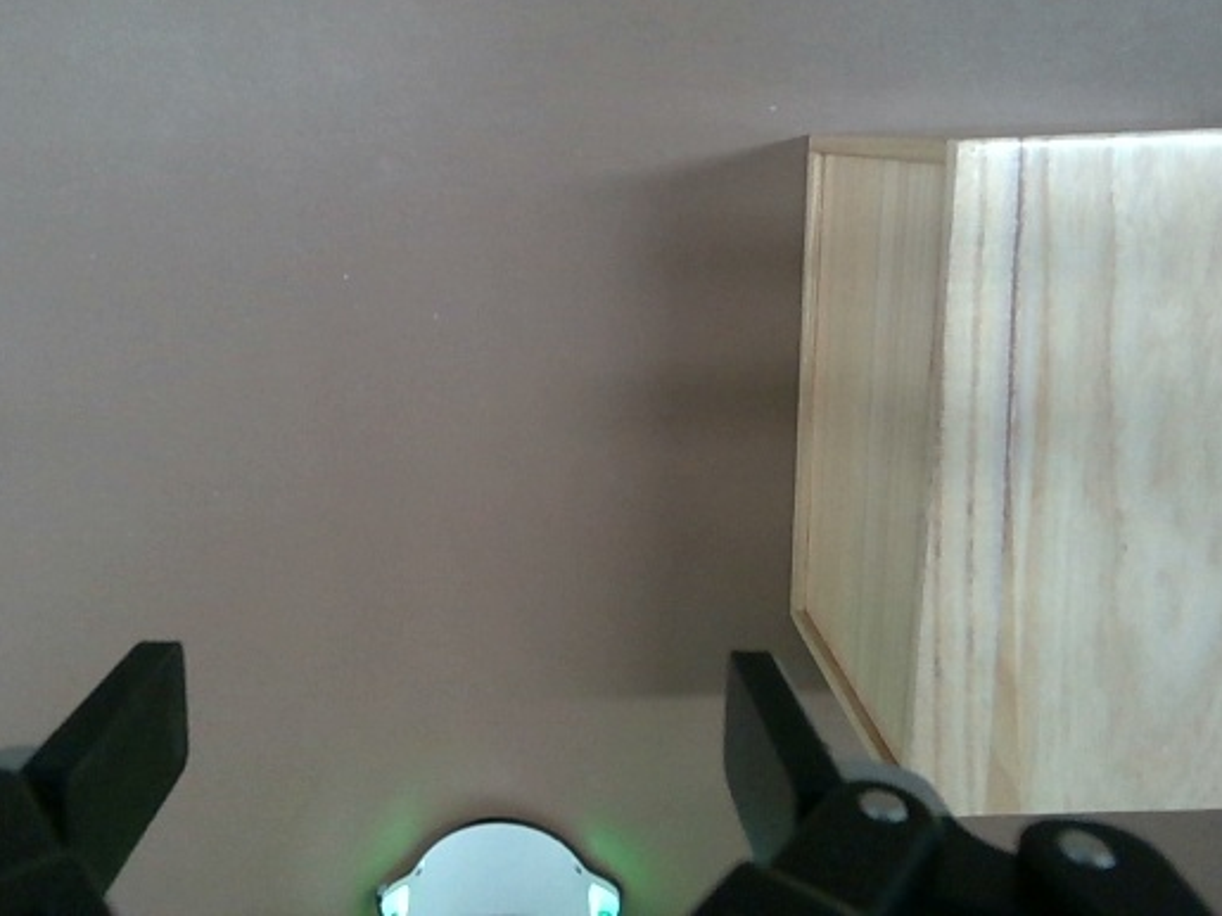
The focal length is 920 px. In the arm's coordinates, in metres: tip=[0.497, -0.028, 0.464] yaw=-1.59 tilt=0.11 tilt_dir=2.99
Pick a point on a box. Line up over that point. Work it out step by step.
Box: at (1040, 466)
Where the gripper would land: (510, 311)
Gap right in the image ≈ 0.250 m
Gap up in the image ≈ -0.045 m
Image right, in the arm's axes = (cos(yaw), sin(yaw)) = (cos(-1.59), sin(-1.59)) = (-0.019, -1.000)
Image up, in the arm's axes = (-sin(yaw), cos(yaw)) = (1.000, -0.019)
Move = gap right * image right + gap up * image up = 0.250 * (-0.019, -1.000) + (-0.045) * (1.000, -0.019) = (-0.050, -0.249) m
Target = tip + move = (0.497, -0.028) + (-0.050, -0.249) = (0.447, -0.277) m
Distance to move = sqrt((-0.050)^2 + (-0.249)^2) = 0.254 m
Already lined up (within 0.02 m)? 0.254 >= 0.02, so no
